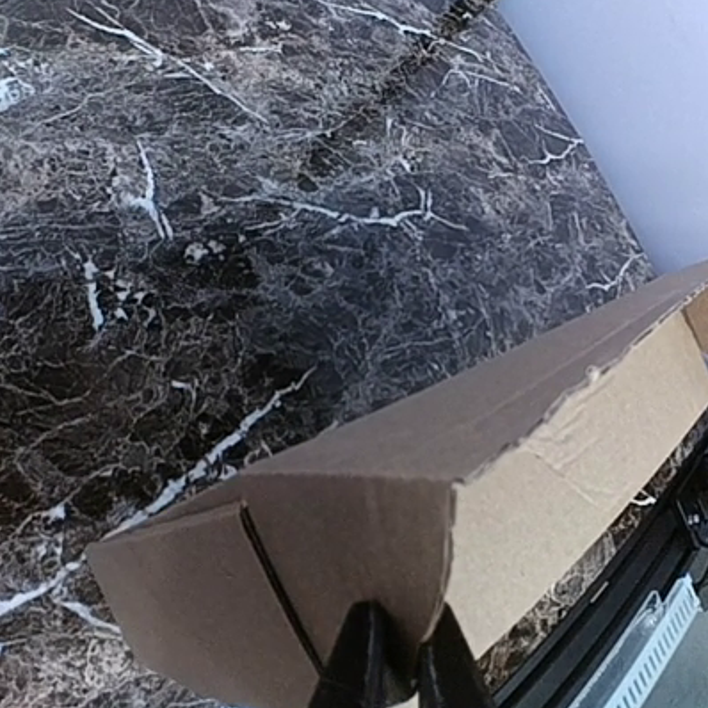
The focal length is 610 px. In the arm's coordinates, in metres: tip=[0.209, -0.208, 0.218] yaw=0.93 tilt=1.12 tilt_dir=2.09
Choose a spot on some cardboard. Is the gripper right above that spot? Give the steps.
Cardboard: at (315, 545)
Spot straight below the gripper: (113, 615)
Gap right in the image ~ -0.015 m, after correcting for the viewing angle (in raw pixels, the point is right of the landing spot)
Gap up in the image ~ 0.014 m
Image right, in the arm's axes = (cos(yaw), sin(yaw)) = (cos(0.93), sin(0.93)) = (0.598, 0.802)
Image up, in the arm's axes = (-sin(yaw), cos(yaw)) = (-0.802, 0.598)
Move = gap right * image right + gap up * image up = -0.015 * (0.598, 0.802) + 0.014 * (-0.802, 0.598) = (-0.020, -0.004) m
New position = tip + move = (0.209, -0.208) + (-0.020, -0.004) = (0.189, -0.212) m
Distance to move = sqrt((-0.020)**2 + (-0.004)**2) = 0.02040 m
Lined up (within 0.02 m)? 0.02040 >= 0.02, so no
